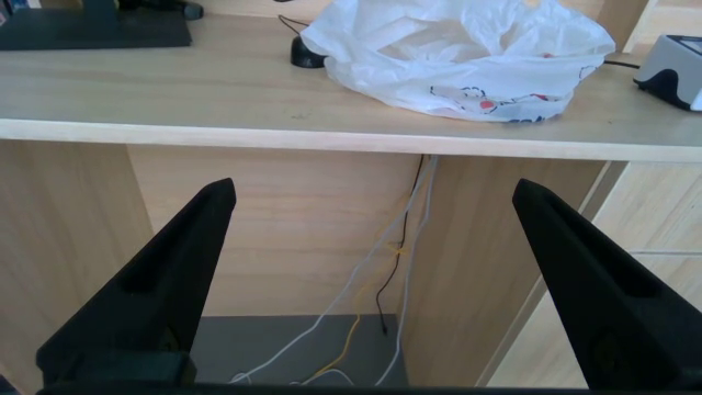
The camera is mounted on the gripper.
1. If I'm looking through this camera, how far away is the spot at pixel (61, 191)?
Roughly 59.3 centimetres
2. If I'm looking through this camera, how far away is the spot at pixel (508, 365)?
Roughly 59.2 centimetres
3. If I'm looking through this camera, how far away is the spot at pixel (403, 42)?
Roughly 47.2 centimetres
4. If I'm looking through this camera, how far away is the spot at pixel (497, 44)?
Roughly 44.4 centimetres
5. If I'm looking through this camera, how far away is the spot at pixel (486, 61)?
Roughly 34.5 centimetres
